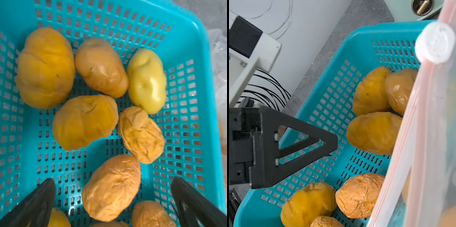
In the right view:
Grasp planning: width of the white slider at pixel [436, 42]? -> 1.6 centimeters.
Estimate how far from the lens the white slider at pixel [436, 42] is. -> 9.8 centimeters.
